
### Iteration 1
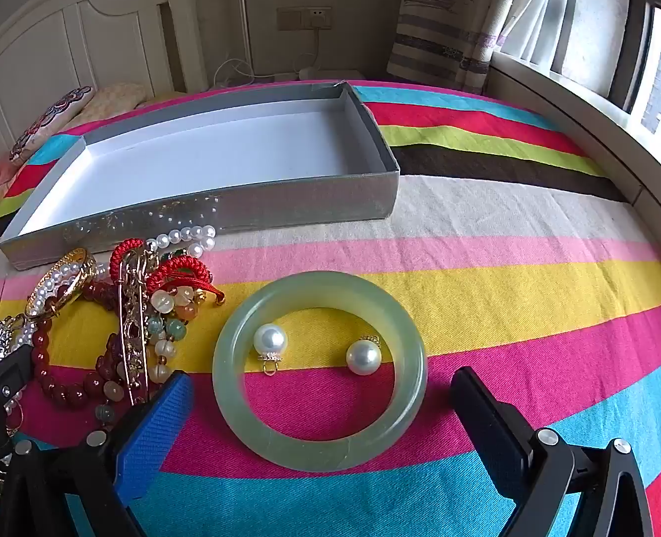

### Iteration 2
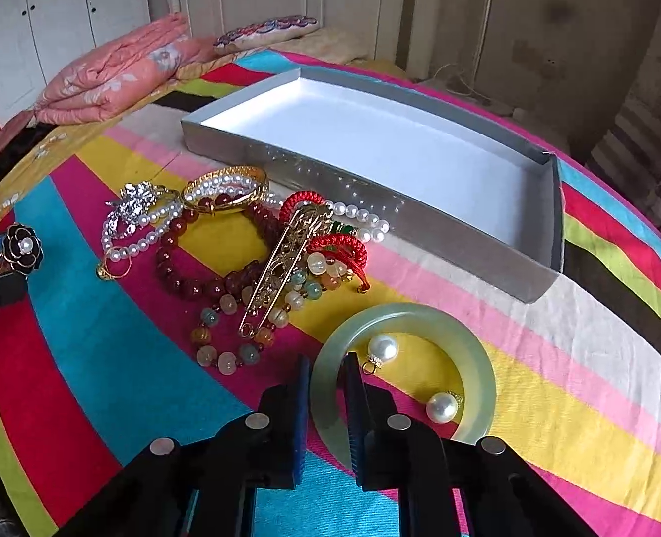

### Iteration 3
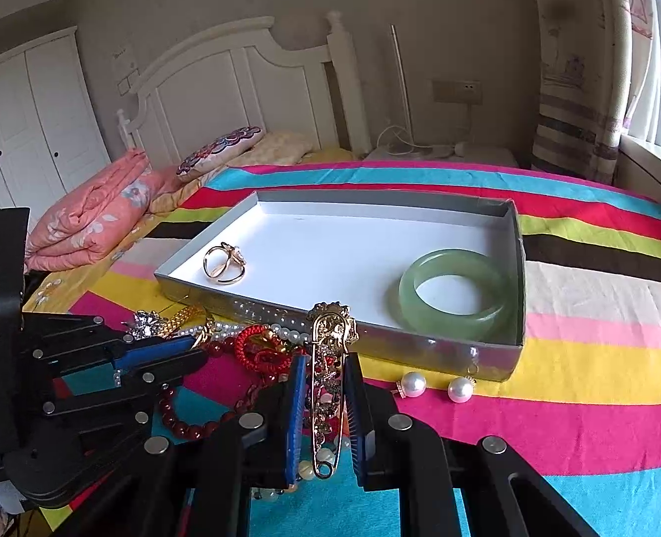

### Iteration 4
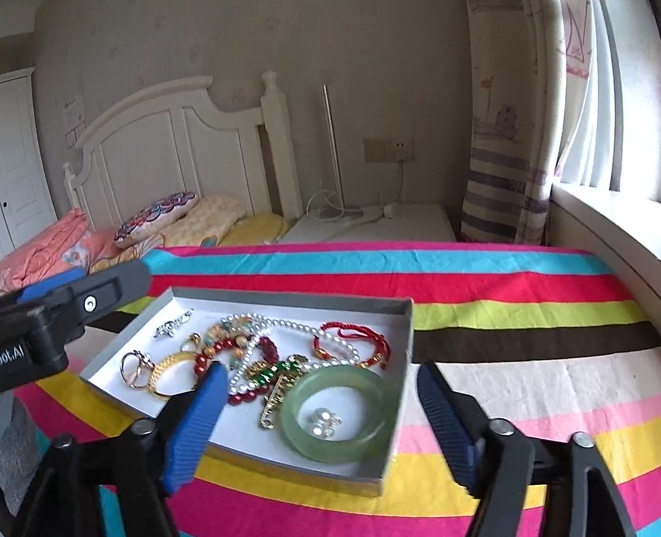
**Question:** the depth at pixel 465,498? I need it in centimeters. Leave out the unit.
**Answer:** 13.0

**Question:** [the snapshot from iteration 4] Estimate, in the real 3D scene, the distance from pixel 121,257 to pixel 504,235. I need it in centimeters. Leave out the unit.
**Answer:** 122.7

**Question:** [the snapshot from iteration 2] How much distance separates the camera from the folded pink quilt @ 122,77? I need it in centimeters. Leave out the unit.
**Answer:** 69.8

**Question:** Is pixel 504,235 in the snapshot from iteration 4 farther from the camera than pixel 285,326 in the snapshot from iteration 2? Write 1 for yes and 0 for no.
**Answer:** 1

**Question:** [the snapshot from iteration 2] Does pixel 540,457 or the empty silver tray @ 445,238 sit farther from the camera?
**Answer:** empty silver tray @ 445,238

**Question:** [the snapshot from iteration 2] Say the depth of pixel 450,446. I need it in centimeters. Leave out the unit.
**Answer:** 7.0

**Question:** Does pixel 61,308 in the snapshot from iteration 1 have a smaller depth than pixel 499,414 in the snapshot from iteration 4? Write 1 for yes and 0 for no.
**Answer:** 1

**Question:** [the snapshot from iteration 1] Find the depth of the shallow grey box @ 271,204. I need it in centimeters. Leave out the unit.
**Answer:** 15.2

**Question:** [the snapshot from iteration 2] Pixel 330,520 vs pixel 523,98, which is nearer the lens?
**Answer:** pixel 330,520

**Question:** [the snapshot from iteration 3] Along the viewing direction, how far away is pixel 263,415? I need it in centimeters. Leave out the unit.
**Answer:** 7.5

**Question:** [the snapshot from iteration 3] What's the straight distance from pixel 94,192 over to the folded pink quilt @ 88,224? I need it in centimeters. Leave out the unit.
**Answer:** 13.2

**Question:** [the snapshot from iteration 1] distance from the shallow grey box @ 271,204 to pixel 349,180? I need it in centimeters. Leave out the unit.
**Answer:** 4.1

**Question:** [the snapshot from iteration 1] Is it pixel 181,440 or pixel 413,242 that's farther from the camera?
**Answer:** pixel 413,242

